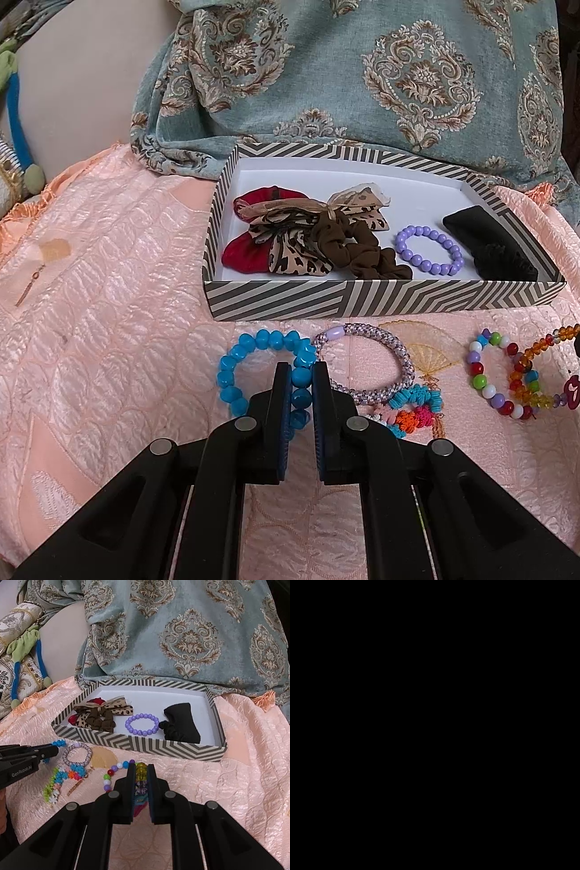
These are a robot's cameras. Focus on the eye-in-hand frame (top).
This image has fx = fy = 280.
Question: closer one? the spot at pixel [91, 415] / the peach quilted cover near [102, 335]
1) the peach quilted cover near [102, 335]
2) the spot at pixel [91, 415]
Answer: 2) the spot at pixel [91, 415]

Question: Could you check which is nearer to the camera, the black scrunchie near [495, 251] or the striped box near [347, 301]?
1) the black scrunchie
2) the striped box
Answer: 2) the striped box

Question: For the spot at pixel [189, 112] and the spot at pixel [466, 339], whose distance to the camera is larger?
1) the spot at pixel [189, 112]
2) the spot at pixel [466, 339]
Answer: 1) the spot at pixel [189, 112]

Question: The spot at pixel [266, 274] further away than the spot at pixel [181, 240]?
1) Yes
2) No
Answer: 2) No

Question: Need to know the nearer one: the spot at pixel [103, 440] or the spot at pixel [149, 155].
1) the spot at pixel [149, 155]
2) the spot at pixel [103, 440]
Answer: 2) the spot at pixel [103, 440]

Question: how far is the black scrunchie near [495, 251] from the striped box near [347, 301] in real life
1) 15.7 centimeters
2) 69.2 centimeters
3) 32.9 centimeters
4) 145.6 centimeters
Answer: 1) 15.7 centimeters

